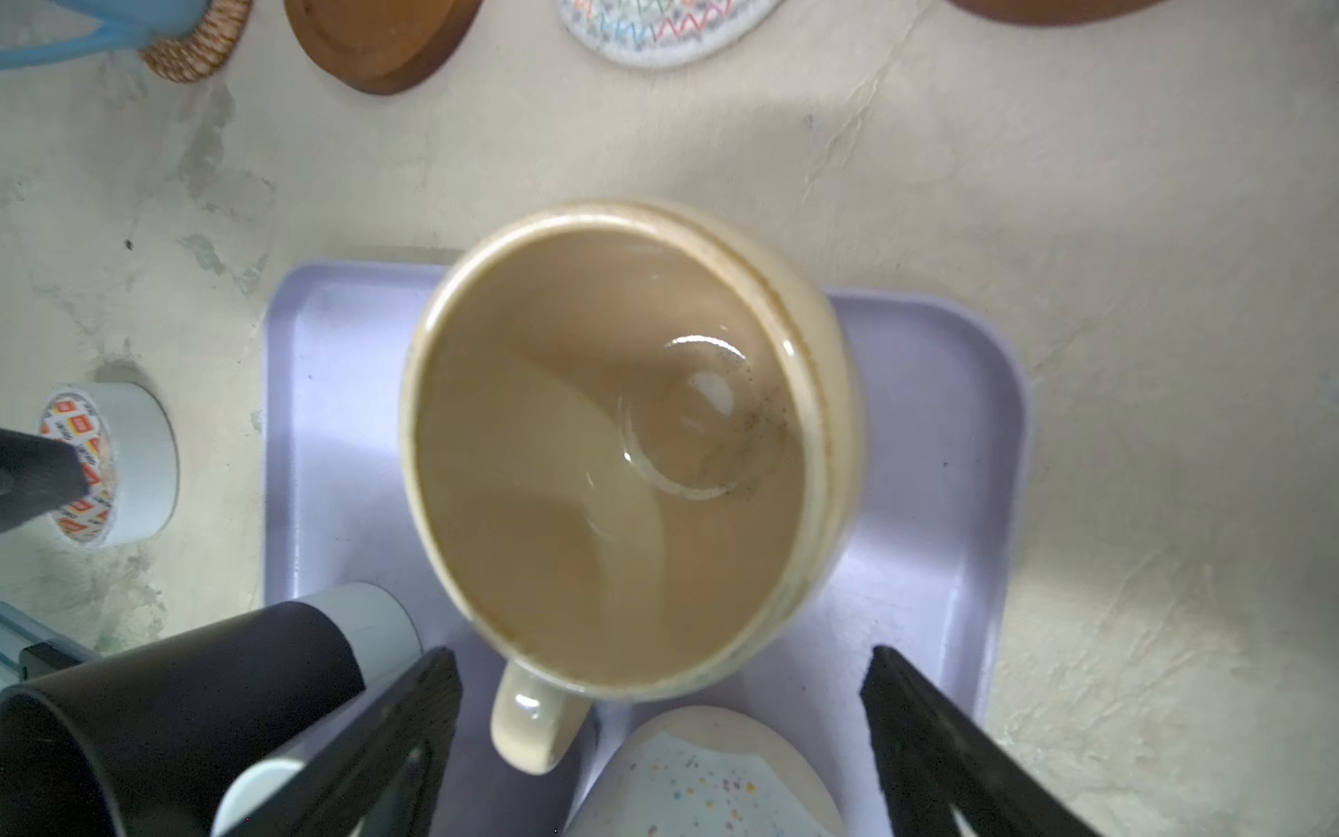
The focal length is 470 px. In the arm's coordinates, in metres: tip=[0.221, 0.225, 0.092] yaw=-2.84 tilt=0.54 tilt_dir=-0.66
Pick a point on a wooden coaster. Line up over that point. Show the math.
Wooden coaster: pixel (379, 44)
Spot straight below the gripper: (737, 557)
Error right in the picture ≈ -0.152 m
Error up in the picture ≈ 0.194 m
Picture right, in the arm's axes = (cos(yaw), sin(yaw)) = (cos(-2.84), sin(-2.84)) = (-0.955, -0.297)
Picture up, in the arm's axes = (-sin(yaw), cos(yaw)) = (0.297, -0.955)
Move = error right × picture right + error up × picture up = -0.152 × (-0.955, -0.297) + 0.194 × (0.297, -0.955) = (0.203, -0.140) m
Target = tip + move = (0.221, 0.225) + (0.203, -0.140) = (0.424, 0.085) m
Length of the move = √(0.203² + (-0.140)²) = 0.247 m
Lined up before moving (within 0.02 m)? 0.247 ≥ 0.02, so no
